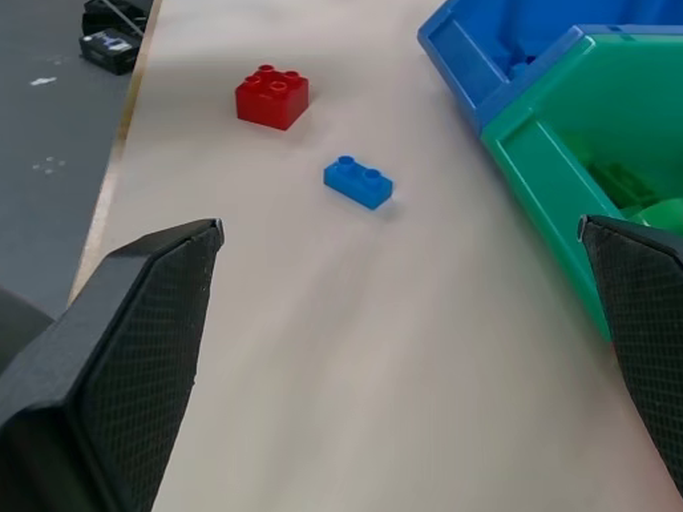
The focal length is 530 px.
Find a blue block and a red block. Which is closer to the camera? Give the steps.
Blue block: pixel (358, 182), depth ≈ 25.2 cm
Red block: pixel (273, 97), depth ≈ 28.7 cm
Comparison: 25.2 < 28.7
Closer to the camera: blue block
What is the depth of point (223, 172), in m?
0.265
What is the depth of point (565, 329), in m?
0.202
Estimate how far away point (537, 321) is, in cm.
20.4
